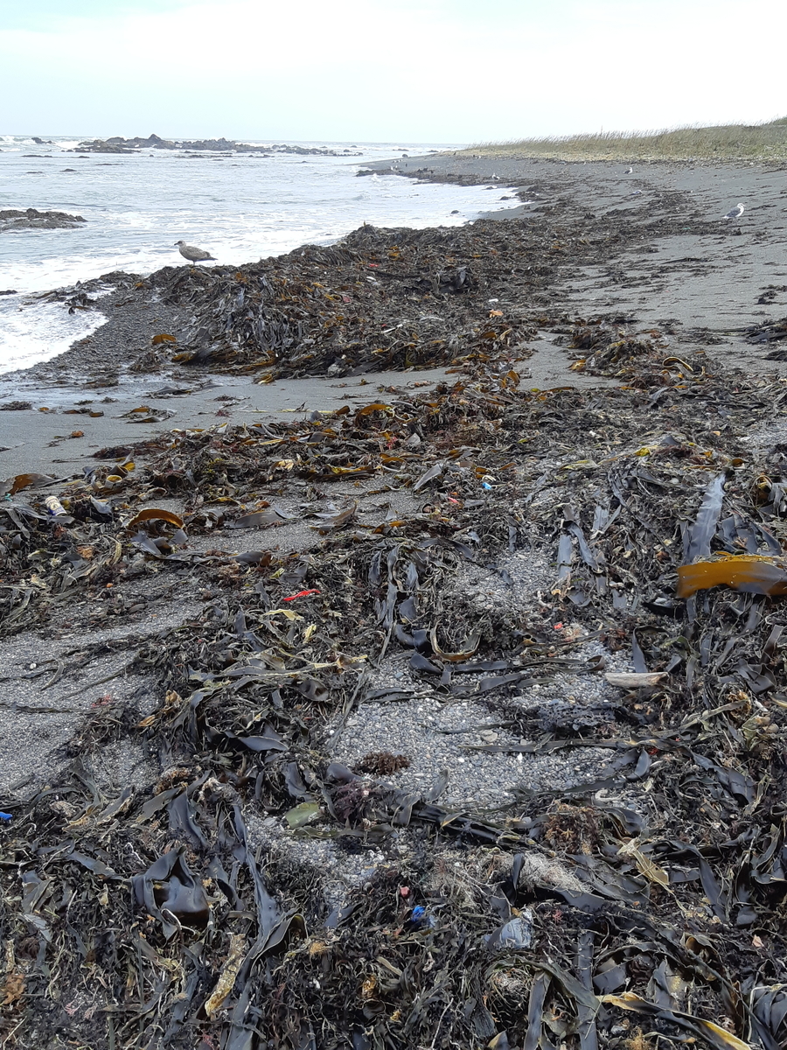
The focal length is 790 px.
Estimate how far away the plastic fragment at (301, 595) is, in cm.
279.7
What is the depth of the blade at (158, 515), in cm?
330.8
